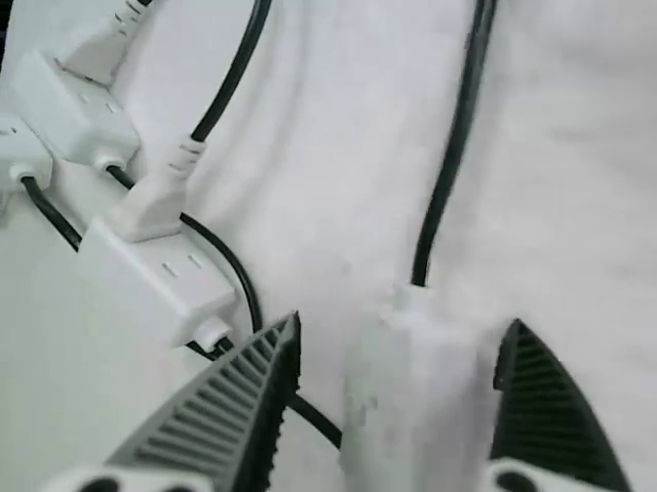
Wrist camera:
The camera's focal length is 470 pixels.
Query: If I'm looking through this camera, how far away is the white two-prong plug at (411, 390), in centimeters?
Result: 11.6 cm
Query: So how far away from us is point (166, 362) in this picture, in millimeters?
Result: 208 mm
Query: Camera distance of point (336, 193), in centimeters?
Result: 14.6 cm
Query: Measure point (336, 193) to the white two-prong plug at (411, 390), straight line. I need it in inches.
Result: 2.5 in
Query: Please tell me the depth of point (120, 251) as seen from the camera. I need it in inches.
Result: 6.5 in
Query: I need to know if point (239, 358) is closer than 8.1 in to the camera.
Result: yep
